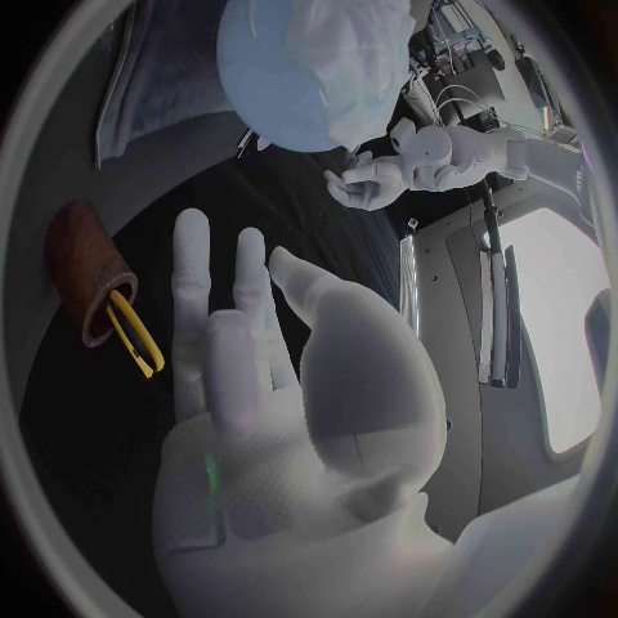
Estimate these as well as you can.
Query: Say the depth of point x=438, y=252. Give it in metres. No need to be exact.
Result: 2.06 metres
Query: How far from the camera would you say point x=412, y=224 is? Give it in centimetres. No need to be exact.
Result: 261 centimetres
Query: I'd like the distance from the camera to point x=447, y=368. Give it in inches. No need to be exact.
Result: 51 inches
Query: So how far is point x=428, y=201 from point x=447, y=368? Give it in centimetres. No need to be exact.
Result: 225 centimetres
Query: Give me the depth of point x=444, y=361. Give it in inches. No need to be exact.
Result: 53 inches
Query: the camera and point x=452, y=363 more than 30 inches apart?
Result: yep
